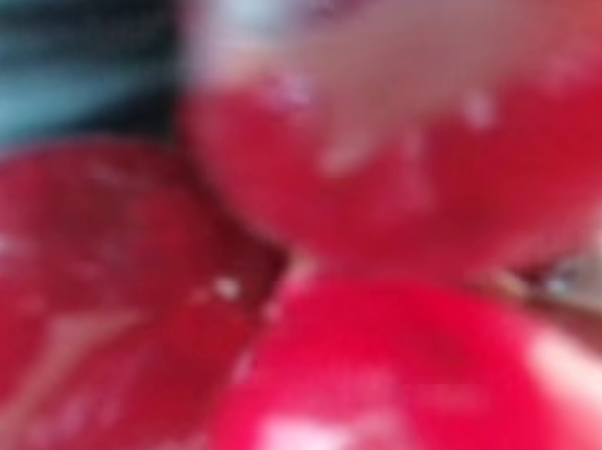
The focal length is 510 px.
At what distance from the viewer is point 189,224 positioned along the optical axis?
0.216 ft

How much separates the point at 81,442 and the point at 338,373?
3.3cm

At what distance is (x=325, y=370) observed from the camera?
0.067 metres

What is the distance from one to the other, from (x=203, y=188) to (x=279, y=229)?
11mm

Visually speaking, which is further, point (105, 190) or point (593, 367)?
point (593, 367)

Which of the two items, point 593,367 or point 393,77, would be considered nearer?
point 393,77

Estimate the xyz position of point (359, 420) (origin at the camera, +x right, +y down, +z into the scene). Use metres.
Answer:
(0.007, 0.024, 0.061)

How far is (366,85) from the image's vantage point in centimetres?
5.7

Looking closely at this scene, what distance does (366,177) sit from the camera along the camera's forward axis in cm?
6.1

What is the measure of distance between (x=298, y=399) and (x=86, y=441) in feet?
0.089

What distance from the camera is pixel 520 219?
6.3 centimetres

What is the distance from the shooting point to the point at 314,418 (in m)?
0.066

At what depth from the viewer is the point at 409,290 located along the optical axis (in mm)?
69

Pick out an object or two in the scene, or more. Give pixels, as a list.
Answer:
- red grapes (404, 354)

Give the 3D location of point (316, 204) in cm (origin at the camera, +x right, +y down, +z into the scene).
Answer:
(0.2, -0.2, 6.4)

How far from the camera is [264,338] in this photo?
72mm

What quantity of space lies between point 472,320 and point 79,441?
5.3cm

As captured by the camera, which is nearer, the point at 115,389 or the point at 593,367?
the point at 115,389
